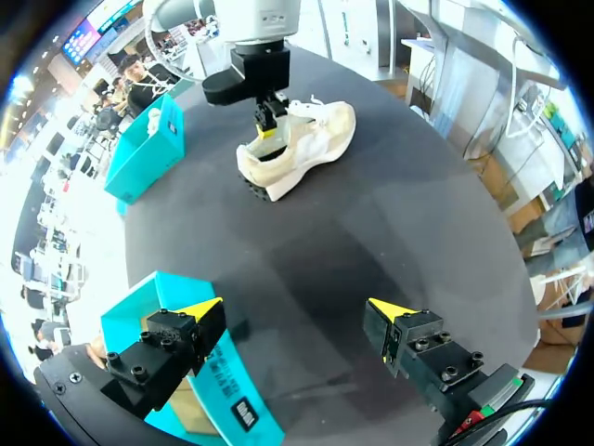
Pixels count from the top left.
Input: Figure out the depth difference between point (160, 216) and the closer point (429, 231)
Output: It's 6.4 inches farther away.
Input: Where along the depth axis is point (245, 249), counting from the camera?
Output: It's 14.5 inches away.
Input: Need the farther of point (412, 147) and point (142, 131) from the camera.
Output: point (142, 131)
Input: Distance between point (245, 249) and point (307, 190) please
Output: 6.5 inches or so.
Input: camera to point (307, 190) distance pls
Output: It's 15.0 inches away.
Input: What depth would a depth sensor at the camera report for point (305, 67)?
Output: Roughly 22.4 inches.
